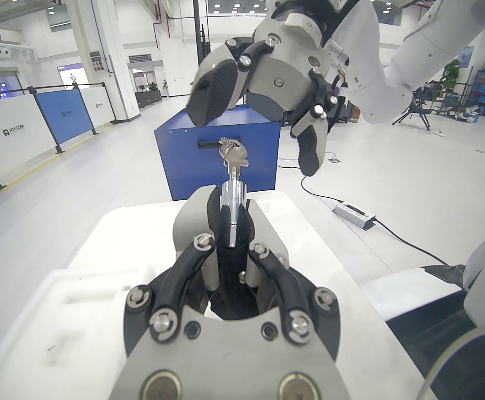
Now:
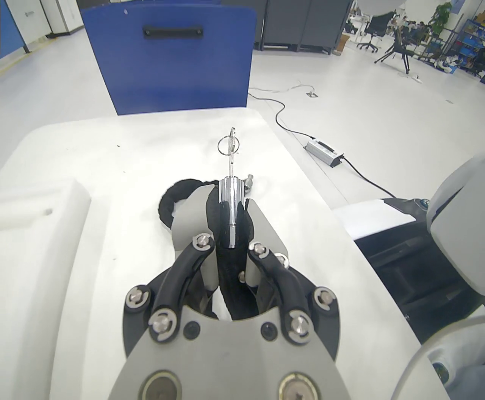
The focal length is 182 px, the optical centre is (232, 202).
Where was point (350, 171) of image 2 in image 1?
[386, 233]
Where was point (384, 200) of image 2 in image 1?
[425, 268]
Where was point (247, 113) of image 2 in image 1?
[276, 195]
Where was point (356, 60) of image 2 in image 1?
[373, 124]
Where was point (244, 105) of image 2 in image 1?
[274, 188]
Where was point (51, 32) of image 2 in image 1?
[115, 119]
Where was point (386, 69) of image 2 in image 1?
[406, 128]
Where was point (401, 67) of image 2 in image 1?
[420, 125]
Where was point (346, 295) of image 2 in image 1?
[381, 379]
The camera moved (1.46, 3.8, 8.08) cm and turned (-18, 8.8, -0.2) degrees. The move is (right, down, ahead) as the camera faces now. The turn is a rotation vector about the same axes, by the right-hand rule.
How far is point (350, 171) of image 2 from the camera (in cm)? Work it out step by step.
Same point in image 1: (386, 233)
Lens distortion: too large to triangulate
Depth ≈ 133.5 cm
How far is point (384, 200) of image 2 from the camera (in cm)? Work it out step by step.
Same point in image 1: (425, 268)
Lens distortion: too large to triangulate
Depth ≈ 69.2 cm
